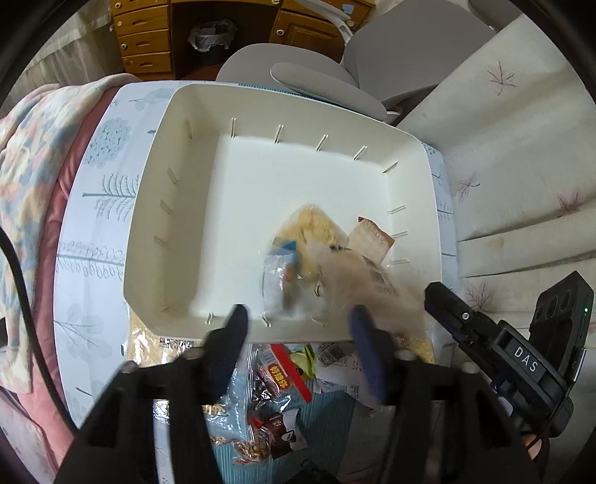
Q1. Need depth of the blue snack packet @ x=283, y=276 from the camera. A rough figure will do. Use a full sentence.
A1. From the look of it, the blue snack packet @ x=283, y=276 is 10 in from the camera.

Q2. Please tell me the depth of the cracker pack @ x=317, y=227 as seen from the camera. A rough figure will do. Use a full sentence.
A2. Measured from the camera, the cracker pack @ x=317, y=227 is 10 in away.

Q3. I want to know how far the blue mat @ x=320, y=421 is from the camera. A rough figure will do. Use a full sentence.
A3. The blue mat @ x=320, y=421 lies at roughly 10 in from the camera.

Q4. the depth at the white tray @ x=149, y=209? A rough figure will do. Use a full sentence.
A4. From where the picture was taken, the white tray @ x=149, y=209 is about 7 in away.

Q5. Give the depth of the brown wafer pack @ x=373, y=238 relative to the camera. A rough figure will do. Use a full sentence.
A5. In this image, the depth of the brown wafer pack @ x=373, y=238 is roughly 12 in.

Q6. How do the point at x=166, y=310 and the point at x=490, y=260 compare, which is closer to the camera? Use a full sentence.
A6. Between the point at x=166, y=310 and the point at x=490, y=260, the one that comes first in depth is the point at x=166, y=310.

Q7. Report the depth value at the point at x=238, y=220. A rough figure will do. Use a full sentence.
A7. The distance between the camera and the point at x=238, y=220 comes out to 10 in.

